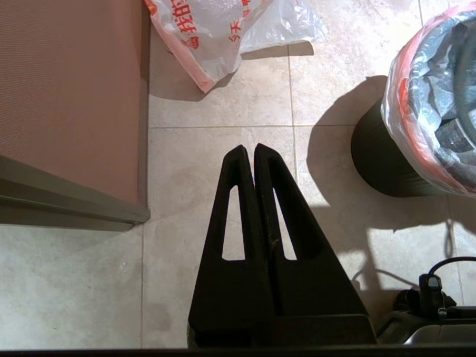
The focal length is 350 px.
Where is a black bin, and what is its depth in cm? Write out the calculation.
Pixel: (378, 157)
Edge pixels: (360, 118), (410, 196)
Span in the image = √((410 - 360)² + (196 - 118)²) = 93 px
Real span ≈ 17.0 cm
Depth = focal length × real span / span in the image = 350 × 17.0 / 93 = 64.0 cm
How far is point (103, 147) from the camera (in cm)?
42.8
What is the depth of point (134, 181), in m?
0.612
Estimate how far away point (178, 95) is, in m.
0.757
